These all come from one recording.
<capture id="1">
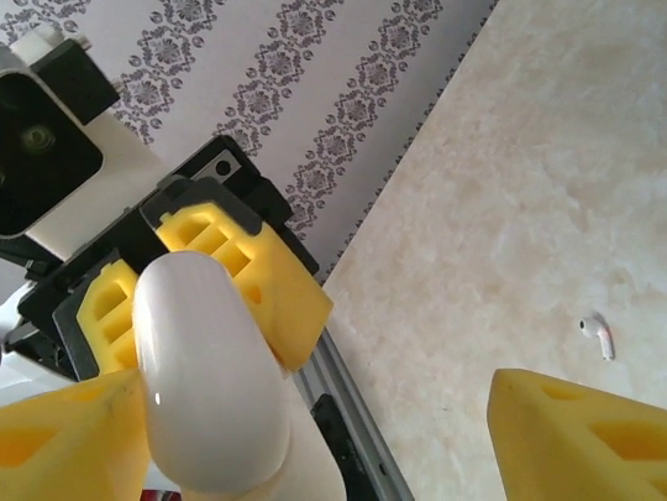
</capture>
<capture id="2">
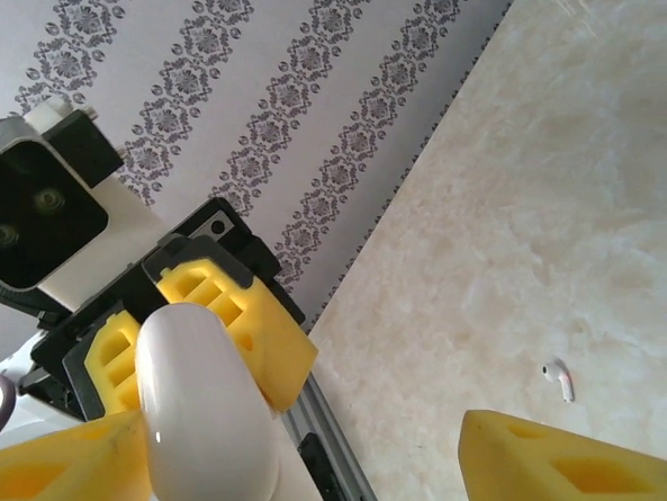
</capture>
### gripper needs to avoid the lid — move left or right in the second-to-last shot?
right

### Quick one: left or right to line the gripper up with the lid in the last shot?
left

